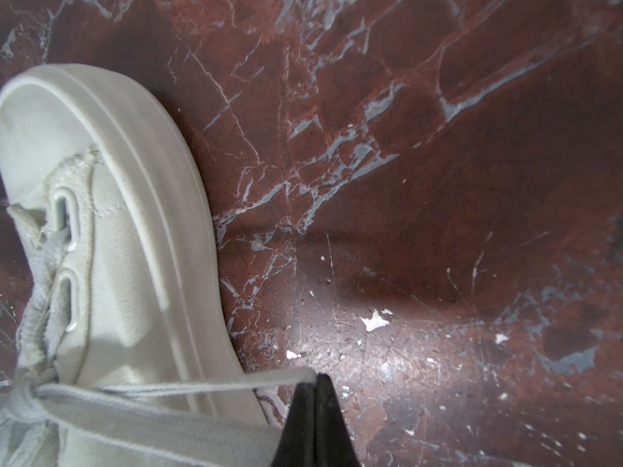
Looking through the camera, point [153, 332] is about 10.9 cm away.
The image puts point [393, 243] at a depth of 11.9 cm.
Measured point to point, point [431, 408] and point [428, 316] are 4.3 cm apart.
